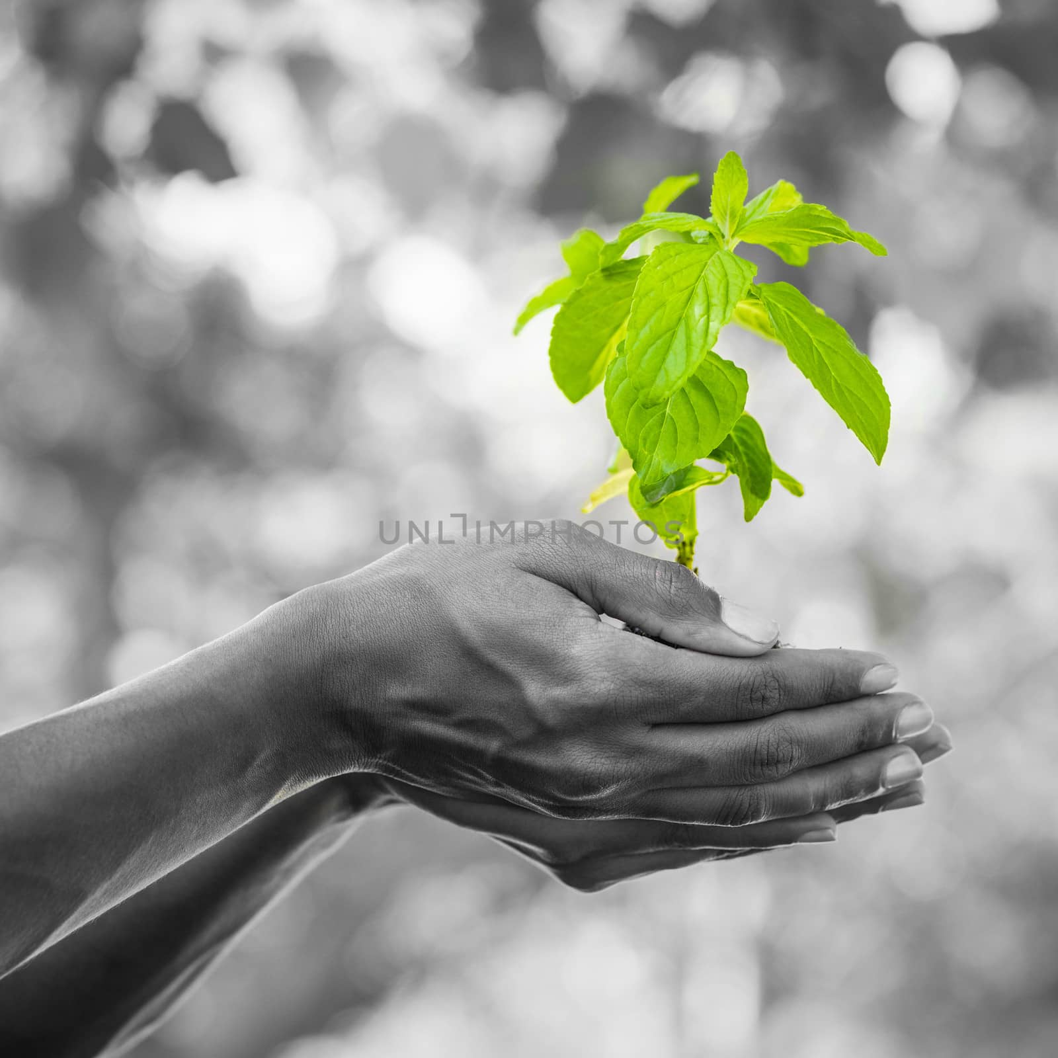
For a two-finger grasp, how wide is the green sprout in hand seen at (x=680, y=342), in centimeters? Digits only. 10.6
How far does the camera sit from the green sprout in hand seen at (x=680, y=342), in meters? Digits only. 0.406
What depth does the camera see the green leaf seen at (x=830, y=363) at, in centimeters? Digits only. 42.3
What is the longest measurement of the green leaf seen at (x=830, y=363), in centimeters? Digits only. 5.7
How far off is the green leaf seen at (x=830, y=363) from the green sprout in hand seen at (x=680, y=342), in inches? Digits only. 1.9
